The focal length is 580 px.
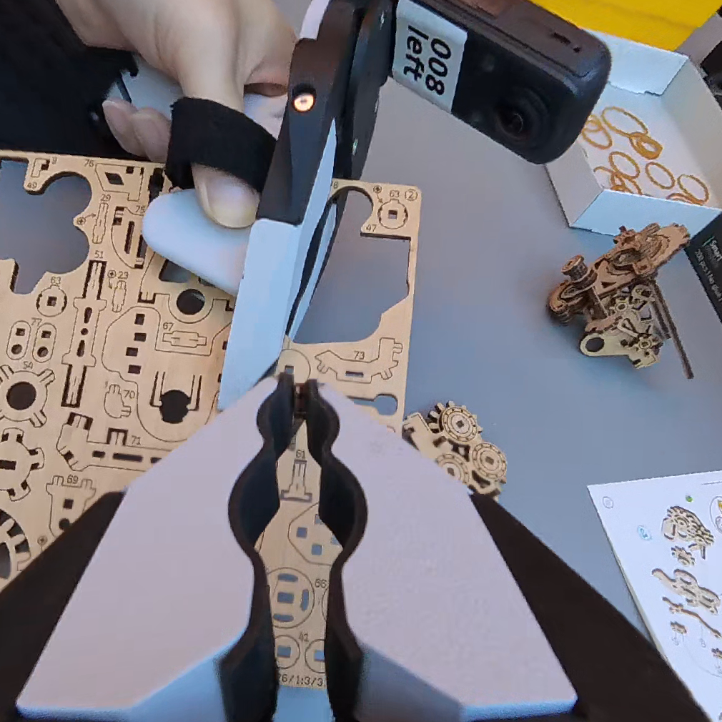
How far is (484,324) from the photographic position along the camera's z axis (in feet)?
1.134

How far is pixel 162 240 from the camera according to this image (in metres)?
0.200

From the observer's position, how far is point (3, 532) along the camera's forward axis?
17.6 cm

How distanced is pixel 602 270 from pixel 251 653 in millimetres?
339

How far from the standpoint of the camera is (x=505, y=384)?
32.6cm

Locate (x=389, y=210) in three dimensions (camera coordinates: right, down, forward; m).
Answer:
(0.009, -0.054, 0.225)

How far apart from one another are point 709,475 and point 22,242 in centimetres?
37.5

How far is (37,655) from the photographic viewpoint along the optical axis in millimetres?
62

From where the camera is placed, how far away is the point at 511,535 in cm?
8.8

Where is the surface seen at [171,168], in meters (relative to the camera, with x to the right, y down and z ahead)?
(-0.065, -0.063, 0.198)

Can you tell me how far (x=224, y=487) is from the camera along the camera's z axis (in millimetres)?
93

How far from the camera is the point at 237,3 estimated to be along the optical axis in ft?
0.703

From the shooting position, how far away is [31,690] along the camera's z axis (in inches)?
2.29

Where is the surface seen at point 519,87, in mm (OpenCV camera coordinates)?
(55, -97, 230)
